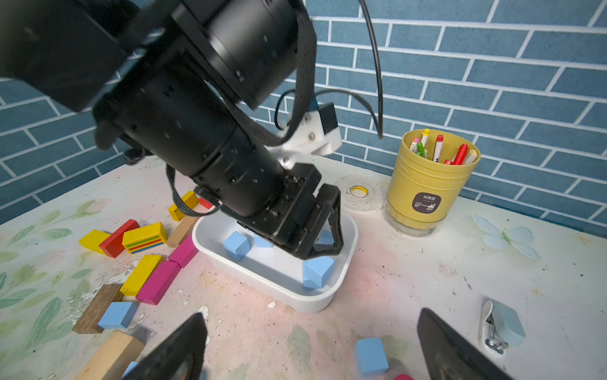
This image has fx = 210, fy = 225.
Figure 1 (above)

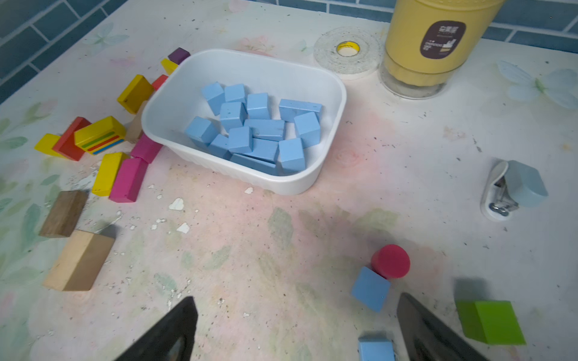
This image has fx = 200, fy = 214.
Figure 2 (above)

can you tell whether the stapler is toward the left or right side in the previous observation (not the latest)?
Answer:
right
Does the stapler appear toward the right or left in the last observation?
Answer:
right
